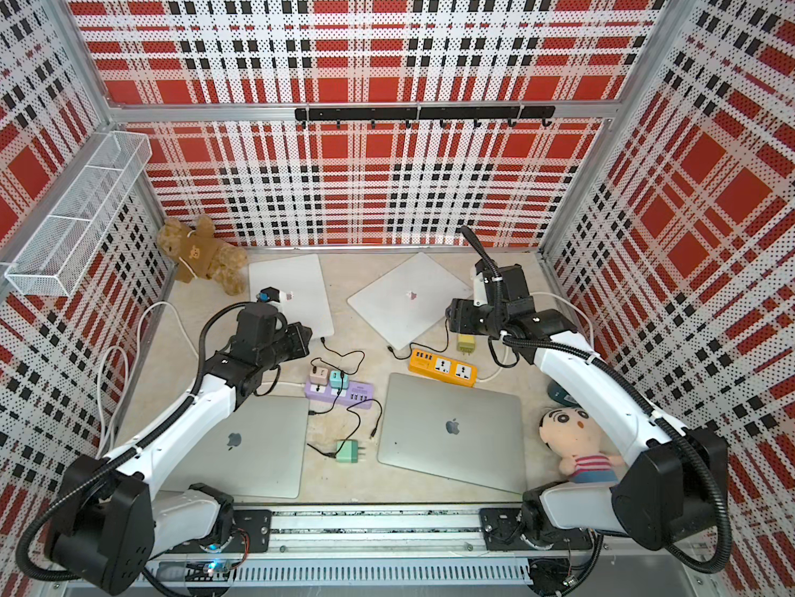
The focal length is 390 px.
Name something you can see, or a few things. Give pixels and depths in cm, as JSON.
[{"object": "green charger adapter", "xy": [350, 450], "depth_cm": 82.8}, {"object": "black charger cable", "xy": [353, 406], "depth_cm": 87.9}, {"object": "silver apple laptop", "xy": [456, 431], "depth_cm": 86.2}, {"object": "brown teddy bear", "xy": [196, 252], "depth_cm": 111.7}, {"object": "white wire mesh shelf", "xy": [62, 242], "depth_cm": 72.5}, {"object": "purple power strip", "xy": [356, 393], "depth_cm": 90.2}]
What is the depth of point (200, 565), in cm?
71.4
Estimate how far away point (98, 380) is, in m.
0.892
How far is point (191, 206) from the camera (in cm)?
114.8
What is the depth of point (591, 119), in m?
0.950
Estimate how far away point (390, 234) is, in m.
1.276
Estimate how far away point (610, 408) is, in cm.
46.7
